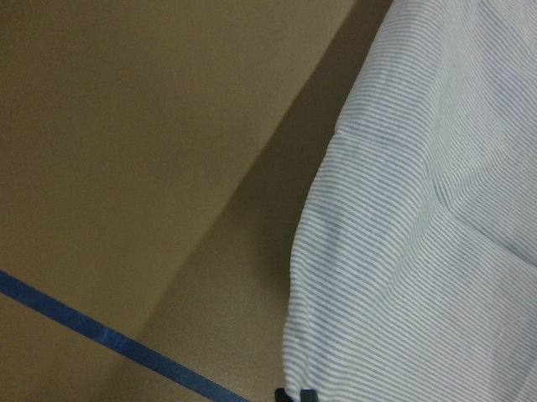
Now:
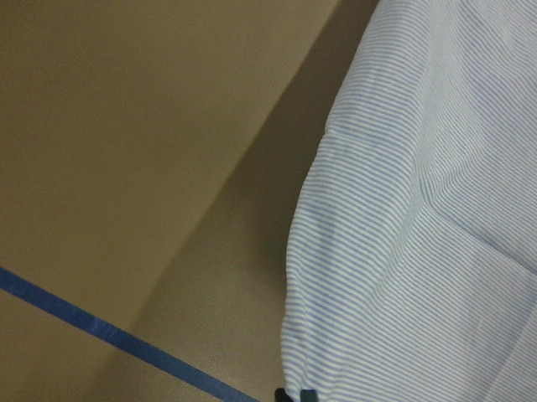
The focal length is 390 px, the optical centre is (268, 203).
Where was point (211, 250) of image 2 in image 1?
[222, 258]
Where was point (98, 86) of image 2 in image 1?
[107, 91]
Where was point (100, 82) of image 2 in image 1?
[109, 87]
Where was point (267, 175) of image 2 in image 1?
[279, 181]
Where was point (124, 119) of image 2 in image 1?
[134, 124]
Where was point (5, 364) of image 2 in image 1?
[13, 375]
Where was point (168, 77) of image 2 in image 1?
[178, 81]
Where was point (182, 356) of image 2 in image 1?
[192, 366]
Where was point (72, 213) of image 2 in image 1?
[81, 221]
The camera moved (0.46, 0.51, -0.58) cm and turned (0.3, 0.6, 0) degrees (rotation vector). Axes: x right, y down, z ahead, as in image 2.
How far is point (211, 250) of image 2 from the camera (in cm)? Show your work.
In image 1: (222, 258)
Lens distortion: small
With the camera's turn undone = (222, 258) rotated by (-0.3, -0.6, 0) degrees = (218, 260)
Parallax in y = 260 - 250 = 10 px
Pixels from centre = 260 - 203 = 57 px
Depth = (focal length * move down - pixels from centre * move ahead) / parallax = (390 * 0.51 - 57 * (-0.58)) / 10 = (198.9 - (-33.06)) / 10 = 231.96 / 10 = 23.2 cm
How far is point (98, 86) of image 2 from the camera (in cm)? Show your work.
In image 1: (107, 91)
Lens distortion: small
With the camera's turn undone = (107, 91) rotated by (-0.3, -0.6, 0) degrees = (102, 93)
Parallax in y = 93 - 86 = 7 px, too small to triangulate
Estimated depth ≈ 20.7 cm
